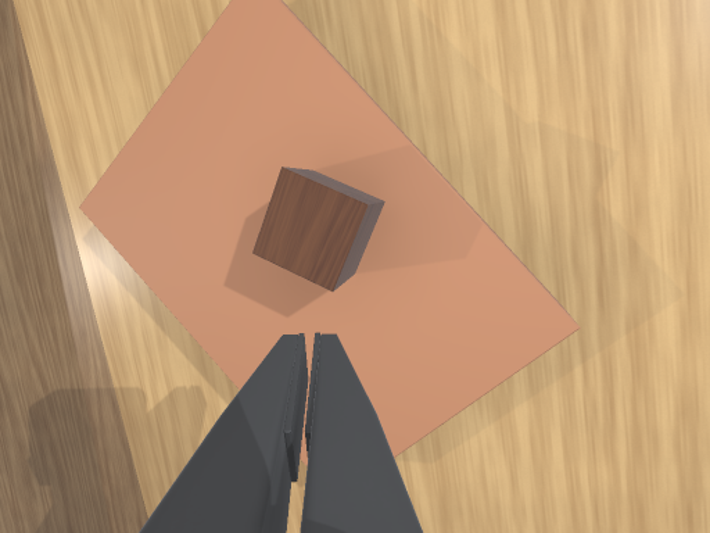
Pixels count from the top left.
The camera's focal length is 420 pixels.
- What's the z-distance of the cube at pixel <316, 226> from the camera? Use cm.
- 15.4cm
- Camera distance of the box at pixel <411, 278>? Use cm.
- 18.4cm
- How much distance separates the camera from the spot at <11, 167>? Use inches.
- 10.7in
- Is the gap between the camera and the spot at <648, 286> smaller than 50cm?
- yes
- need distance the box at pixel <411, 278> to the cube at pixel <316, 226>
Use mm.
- 53mm
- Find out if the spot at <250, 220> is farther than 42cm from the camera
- no
